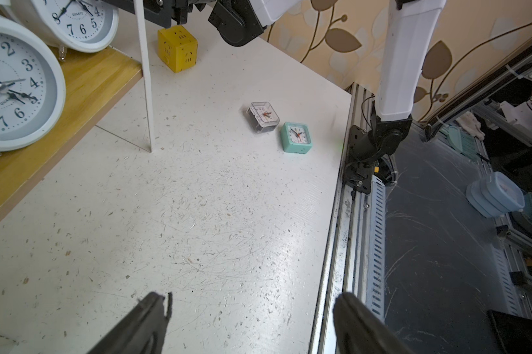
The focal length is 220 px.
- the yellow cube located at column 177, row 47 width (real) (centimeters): 8.8
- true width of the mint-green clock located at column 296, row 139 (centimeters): 6.9
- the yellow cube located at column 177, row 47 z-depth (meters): 0.438
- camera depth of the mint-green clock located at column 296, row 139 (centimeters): 47.5
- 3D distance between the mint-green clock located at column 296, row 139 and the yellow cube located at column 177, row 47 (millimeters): 301
